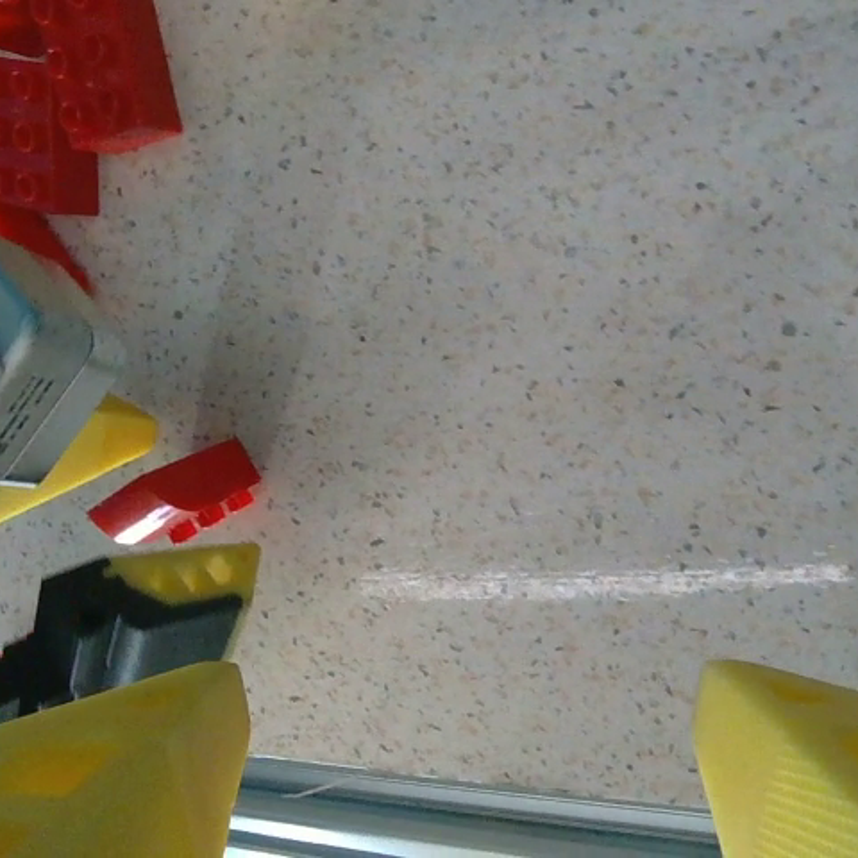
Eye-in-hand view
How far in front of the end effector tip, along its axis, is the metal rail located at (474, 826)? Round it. 11 centimetres in the pointing direction.
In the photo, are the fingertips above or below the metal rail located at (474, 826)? In the photo, the fingertips are above the metal rail located at (474, 826).
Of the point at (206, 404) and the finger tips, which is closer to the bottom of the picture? The finger tips are closer to the bottom edge than the point at (206, 404).
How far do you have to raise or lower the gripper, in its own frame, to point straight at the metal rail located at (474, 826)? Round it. Move the gripper 19 centimetres down.
